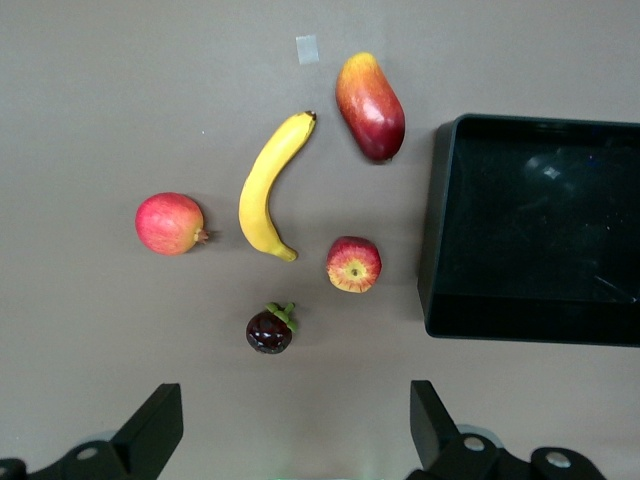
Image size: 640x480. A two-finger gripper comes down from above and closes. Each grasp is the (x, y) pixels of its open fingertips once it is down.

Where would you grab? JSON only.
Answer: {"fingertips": [[338, 129], [401, 89]]}

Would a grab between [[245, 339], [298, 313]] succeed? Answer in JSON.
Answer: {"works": true}

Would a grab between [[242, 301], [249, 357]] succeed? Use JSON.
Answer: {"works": false, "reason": "slips"}

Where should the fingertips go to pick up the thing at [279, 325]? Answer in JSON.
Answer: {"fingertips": [[242, 318], [301, 334]]}

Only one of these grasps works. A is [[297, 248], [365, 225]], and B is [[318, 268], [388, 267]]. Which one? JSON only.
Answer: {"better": "B", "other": "slips"}

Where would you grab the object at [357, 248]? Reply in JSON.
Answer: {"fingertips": [[320, 267], [386, 255]]}

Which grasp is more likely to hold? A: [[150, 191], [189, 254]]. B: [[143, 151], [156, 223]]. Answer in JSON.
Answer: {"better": "A", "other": "finger_hits_object"}

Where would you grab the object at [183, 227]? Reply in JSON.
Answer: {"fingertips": [[149, 191], [190, 254]]}

